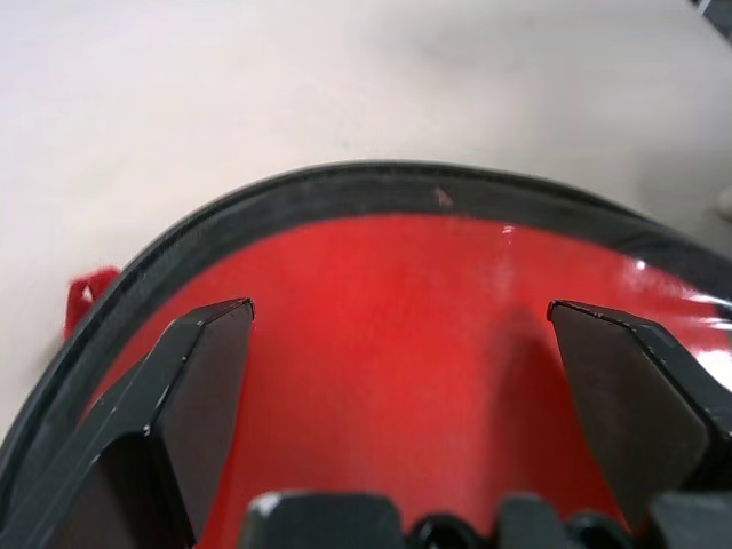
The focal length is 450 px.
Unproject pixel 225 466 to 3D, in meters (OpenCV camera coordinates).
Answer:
(-0.028, 0.037, 0.089)

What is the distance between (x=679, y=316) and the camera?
120 mm

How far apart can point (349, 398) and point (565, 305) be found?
54mm

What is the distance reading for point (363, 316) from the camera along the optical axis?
0.376 feet

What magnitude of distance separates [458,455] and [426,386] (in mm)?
17

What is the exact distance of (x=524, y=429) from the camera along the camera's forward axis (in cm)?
9.8

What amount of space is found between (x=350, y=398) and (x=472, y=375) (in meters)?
0.029

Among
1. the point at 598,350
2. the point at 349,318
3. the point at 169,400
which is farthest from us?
the point at 349,318

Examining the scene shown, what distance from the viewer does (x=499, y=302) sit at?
0.390ft

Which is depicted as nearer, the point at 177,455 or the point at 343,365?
the point at 177,455

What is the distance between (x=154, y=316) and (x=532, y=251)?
10.4cm

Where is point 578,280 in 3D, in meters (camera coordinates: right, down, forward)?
(0.060, 0.001, 0.127)

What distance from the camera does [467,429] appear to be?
98 millimetres

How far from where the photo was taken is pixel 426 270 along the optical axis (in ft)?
0.408

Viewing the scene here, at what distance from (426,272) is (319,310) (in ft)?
0.101

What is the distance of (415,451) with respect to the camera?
0.313 feet

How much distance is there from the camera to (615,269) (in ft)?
0.429

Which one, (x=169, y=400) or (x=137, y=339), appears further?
(x=137, y=339)

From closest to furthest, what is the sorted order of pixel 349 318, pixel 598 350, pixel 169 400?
pixel 169 400 < pixel 598 350 < pixel 349 318

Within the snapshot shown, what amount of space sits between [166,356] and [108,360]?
4.2cm

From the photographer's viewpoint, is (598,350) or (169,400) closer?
(169,400)

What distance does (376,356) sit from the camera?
10.8 cm

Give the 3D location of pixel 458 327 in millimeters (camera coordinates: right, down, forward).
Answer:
(23, 12, 114)
